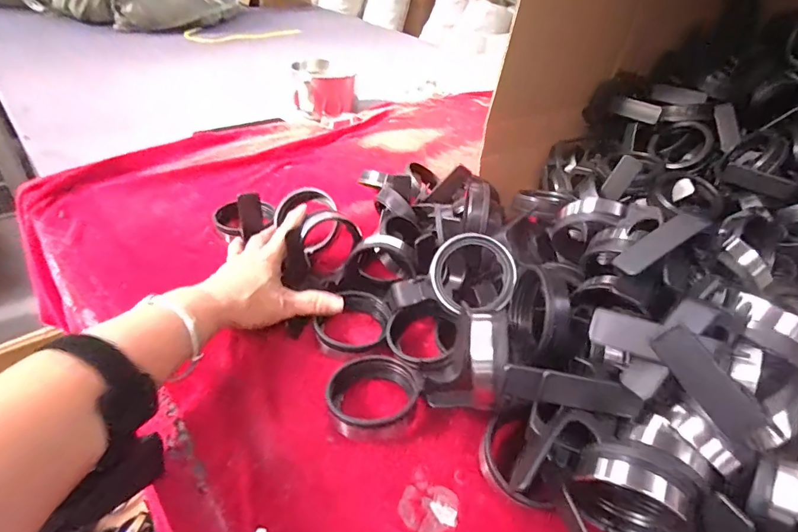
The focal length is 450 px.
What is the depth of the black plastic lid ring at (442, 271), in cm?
38.4
